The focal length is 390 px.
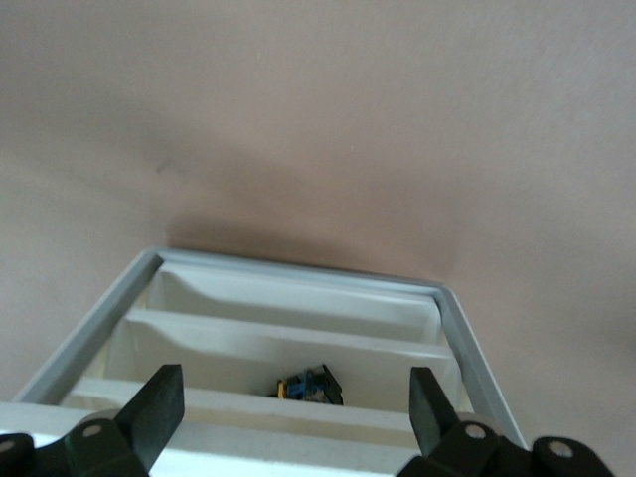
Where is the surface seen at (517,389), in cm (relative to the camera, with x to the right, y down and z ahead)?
(21.6, 16.1, 42.1)

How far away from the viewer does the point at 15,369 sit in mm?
455

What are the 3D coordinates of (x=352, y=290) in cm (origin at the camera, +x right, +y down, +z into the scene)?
(2.8, 4.3, 34.6)

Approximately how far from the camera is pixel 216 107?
0.30 metres

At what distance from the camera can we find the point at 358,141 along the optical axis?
0.30 m

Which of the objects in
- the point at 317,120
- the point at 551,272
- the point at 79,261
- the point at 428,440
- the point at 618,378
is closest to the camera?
the point at 428,440

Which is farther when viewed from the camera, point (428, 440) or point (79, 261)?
point (79, 261)

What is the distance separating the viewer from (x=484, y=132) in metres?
0.29

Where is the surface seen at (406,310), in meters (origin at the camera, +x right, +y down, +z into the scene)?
(0.078, 0.061, 0.349)

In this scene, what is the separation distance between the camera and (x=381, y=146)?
304mm

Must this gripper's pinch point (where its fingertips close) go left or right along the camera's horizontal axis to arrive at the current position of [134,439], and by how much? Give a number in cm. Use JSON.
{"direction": "left", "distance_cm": 4.6}

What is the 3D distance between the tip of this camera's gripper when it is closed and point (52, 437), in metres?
0.13

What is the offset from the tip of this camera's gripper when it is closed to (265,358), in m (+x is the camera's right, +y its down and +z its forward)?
(-0.033, 0.027, 0.134)

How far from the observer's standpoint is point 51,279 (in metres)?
0.39

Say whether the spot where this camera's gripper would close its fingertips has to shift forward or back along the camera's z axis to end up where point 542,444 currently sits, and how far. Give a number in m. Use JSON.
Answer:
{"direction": "back", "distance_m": 0.065}

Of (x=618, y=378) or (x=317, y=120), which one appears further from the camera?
(x=618, y=378)

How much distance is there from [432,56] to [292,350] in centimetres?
23.7

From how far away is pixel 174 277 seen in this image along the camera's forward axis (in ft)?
1.12

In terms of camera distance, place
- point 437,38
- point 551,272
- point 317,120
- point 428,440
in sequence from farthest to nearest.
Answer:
point 551,272 > point 317,120 > point 437,38 > point 428,440

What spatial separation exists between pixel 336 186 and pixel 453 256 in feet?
0.41

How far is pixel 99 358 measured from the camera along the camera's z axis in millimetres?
251

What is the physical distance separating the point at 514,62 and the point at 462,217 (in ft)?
0.40

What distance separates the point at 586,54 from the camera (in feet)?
0.87

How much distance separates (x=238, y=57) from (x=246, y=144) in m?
0.06

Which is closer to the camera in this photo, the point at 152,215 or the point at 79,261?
the point at 152,215

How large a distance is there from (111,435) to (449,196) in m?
0.29

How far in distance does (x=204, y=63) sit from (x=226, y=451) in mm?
255
